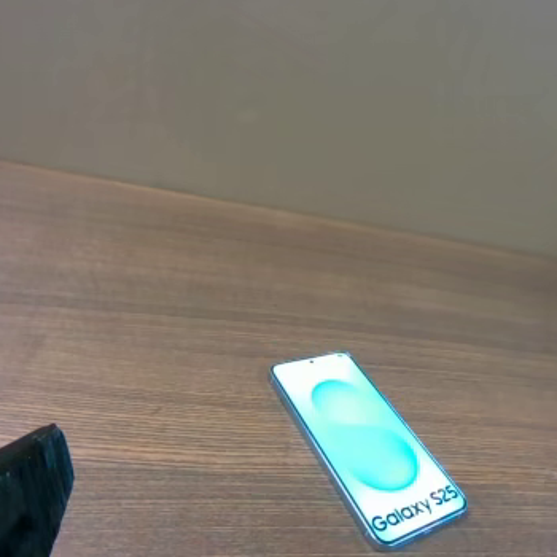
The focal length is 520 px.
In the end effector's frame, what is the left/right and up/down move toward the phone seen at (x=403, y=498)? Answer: right: 4.4cm, then down: 17.9cm
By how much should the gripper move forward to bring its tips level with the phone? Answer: 14.1cm
